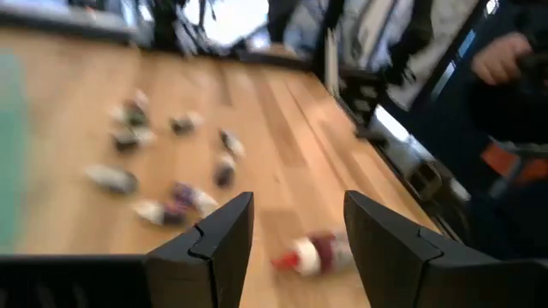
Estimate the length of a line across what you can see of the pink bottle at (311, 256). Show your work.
Physical span ≈ 3.4 cm
Opposite edges: (308, 236), (315, 274)
Apparent span = √((315 − 308)² + (274 − 236)²) = 39 px
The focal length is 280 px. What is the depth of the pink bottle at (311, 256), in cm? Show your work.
Distance = focal length × physical span / apparent span = 280 × 3.4 / 39 = 24.4 cm
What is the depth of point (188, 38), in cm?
60.7
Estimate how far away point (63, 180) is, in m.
0.278
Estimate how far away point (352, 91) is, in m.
0.777
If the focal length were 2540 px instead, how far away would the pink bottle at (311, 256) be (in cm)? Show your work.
Distance = focal length × physical span / apparent span = 2540 × 3.4 / 39 = 221.4 cm
